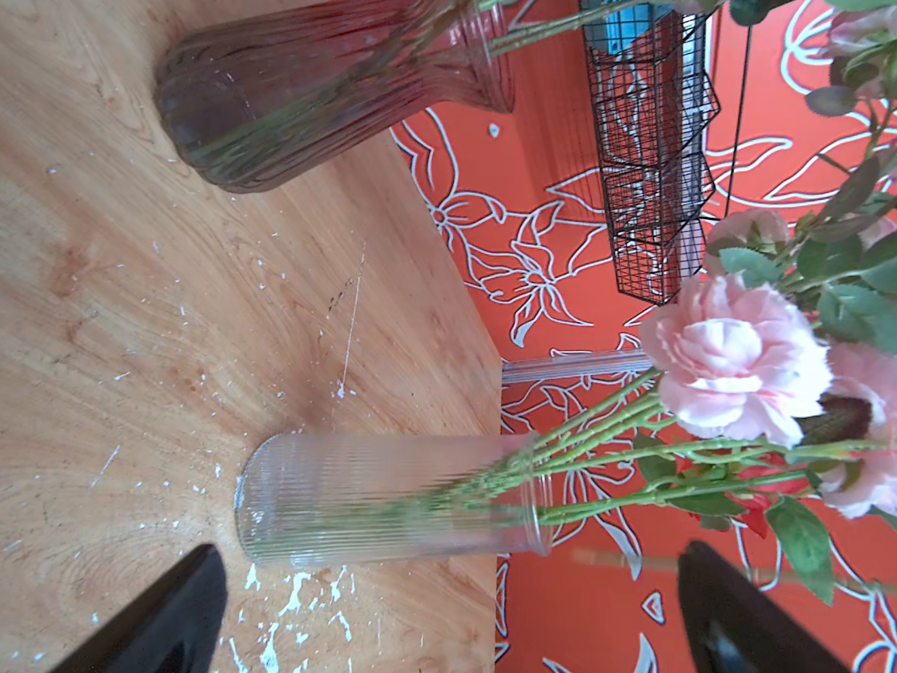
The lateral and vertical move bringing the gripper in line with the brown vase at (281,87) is 9.6 centimetres left and 7.4 centimetres up.
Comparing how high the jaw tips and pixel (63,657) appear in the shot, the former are higher.
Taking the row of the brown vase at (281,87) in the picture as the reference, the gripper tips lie below it.
